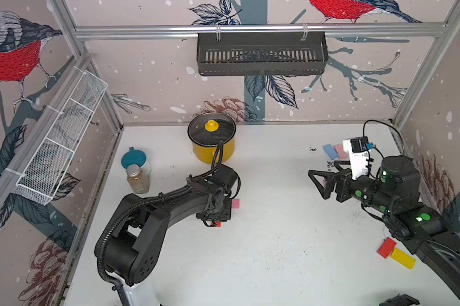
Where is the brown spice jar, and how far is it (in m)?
(138, 176), 0.964 m
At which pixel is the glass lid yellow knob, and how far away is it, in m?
(207, 129), 1.035 m
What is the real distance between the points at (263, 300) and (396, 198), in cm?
48.4
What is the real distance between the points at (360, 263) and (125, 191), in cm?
78.6
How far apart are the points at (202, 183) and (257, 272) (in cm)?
34.1
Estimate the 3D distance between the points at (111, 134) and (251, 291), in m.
0.870
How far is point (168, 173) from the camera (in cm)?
108.1
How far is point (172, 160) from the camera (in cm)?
110.1
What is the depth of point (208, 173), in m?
0.788
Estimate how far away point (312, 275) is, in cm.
84.5
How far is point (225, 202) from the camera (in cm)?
87.2
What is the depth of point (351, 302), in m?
0.805
